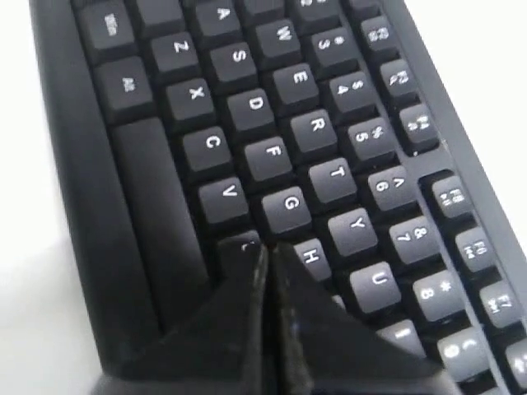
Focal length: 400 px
I'm aiming for the keyboard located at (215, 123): left or right from here? Tell me briefly.
From what I can see, left.
How far forward, along the gripper's axis, is the keyboard from the tips of the jaws? Tell me briefly.
Estimated 0.042 m.
